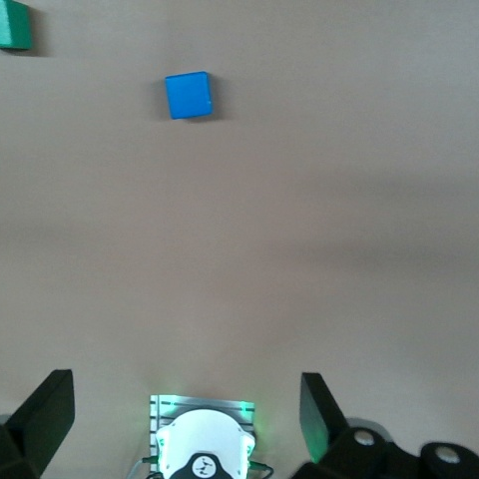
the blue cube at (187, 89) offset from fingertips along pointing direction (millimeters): 329
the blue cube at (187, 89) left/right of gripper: left
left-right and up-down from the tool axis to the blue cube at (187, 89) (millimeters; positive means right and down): [-23, -207]
